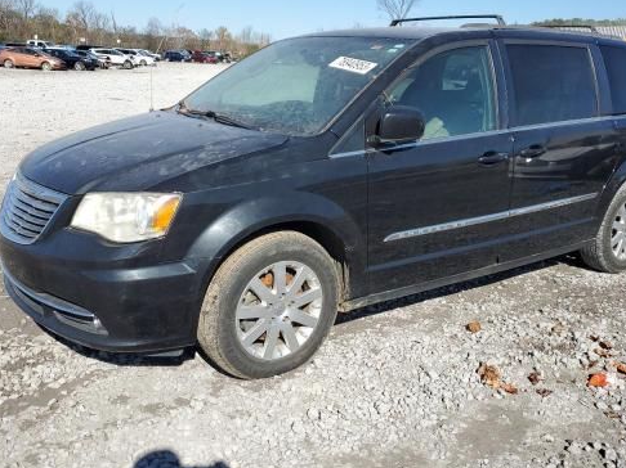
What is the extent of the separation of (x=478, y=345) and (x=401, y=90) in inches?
66.3

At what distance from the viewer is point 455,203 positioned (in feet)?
13.4

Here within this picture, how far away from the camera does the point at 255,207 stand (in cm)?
335

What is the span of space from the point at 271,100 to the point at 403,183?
105 cm

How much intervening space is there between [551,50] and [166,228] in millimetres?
3182

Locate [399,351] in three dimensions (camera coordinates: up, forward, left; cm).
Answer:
(-73, 399, -54)

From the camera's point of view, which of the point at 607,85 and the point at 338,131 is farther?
the point at 607,85

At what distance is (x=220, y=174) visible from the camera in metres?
3.32

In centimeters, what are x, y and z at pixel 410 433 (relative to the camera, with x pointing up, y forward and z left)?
(-99, 321, -48)

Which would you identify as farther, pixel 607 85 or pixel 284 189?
pixel 607 85

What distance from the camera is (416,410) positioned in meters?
3.40

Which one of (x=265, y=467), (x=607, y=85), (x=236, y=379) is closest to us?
(x=265, y=467)

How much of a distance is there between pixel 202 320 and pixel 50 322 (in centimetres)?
78

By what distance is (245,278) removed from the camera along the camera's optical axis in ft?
11.1

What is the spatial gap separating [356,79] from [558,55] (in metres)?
1.79

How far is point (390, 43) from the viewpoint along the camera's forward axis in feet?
13.7

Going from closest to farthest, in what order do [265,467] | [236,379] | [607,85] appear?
[265,467] < [236,379] < [607,85]

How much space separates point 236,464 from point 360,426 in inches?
25.9

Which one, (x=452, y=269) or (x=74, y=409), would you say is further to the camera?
(x=452, y=269)

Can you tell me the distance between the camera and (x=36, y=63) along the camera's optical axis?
41.3 metres

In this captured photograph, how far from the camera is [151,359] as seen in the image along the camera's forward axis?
3840 mm

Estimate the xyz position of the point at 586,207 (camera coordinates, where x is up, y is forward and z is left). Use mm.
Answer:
(206, 4957, -2139)

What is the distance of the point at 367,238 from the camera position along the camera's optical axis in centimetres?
379
